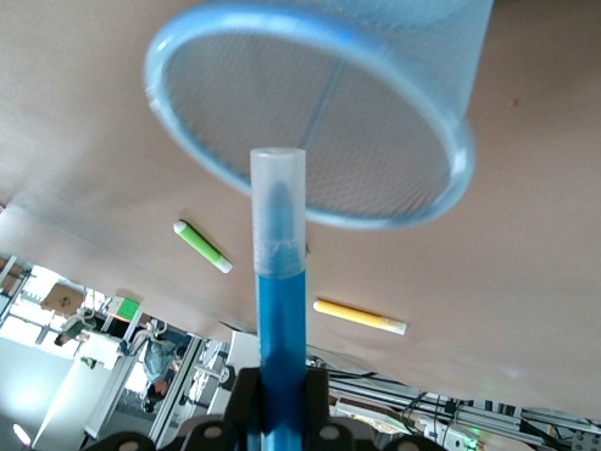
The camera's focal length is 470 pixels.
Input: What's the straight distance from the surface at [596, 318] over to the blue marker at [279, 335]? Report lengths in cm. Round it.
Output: 37 cm
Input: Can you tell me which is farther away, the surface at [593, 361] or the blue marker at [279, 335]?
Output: the surface at [593, 361]
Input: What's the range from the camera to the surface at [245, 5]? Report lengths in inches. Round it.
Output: 4 in
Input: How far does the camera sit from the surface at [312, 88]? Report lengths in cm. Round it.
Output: 16 cm
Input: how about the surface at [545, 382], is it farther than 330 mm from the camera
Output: yes
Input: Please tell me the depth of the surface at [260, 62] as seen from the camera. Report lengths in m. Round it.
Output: 0.16 m
